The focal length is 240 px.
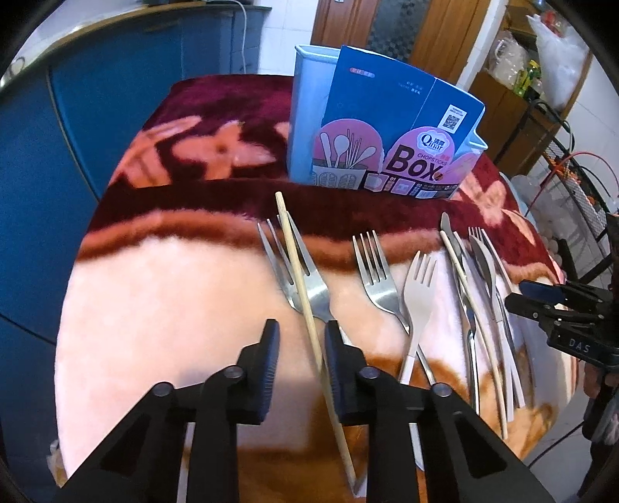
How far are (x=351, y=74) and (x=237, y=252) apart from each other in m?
0.135

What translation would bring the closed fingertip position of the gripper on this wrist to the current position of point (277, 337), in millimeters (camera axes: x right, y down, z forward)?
(-13, 1, -19)

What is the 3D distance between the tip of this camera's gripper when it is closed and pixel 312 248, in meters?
0.053

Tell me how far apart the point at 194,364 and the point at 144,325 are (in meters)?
0.040

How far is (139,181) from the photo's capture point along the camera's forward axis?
0.620 ft

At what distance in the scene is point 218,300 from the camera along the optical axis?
0.132 meters

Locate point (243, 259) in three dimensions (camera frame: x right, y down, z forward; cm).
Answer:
(-3.8, -0.3, 14.7)

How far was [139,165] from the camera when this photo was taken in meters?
0.188

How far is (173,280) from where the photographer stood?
13.3 centimetres

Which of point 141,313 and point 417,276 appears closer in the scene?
point 141,313

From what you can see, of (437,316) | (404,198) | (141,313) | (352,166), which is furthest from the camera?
(404,198)

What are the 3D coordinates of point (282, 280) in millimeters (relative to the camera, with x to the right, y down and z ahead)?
(-13, 9, 142)

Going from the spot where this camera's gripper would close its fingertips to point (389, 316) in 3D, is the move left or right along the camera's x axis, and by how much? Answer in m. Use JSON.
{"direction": "right", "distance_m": 0.054}

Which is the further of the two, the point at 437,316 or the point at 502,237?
the point at 502,237

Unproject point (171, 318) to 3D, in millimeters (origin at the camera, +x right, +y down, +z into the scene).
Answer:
(-77, 31, 122)

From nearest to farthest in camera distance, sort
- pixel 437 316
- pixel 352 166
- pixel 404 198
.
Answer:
pixel 437 316 → pixel 352 166 → pixel 404 198

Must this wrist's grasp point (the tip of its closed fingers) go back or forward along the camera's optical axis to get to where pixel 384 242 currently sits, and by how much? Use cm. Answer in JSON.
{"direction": "forward", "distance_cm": 3.8}

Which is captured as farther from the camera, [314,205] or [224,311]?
[314,205]

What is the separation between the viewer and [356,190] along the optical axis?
19.7 cm

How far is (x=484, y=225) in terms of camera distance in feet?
0.689

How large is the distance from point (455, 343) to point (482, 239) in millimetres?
115

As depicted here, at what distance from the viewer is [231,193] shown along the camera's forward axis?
0.560ft

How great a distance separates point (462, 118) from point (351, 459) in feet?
0.788

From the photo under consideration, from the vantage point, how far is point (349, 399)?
0.070m

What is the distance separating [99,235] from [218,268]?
113 mm

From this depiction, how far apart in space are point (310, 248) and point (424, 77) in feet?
0.467

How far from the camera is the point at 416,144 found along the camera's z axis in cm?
15.0
